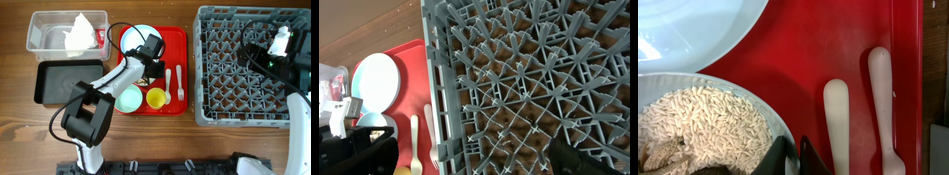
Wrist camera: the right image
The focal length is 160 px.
Work out how much the end effector should move sideways and vertically to point at the red tray seen at [832, 43]. Measure in metres. right 0.033 m, then up 0.048 m
The white bowl seen at [765, 109] within 0.05 m of the fingers' ends? yes
Depth estimate for the red tray seen at [832, 43], please. Measure in metres. approximately 0.129 m
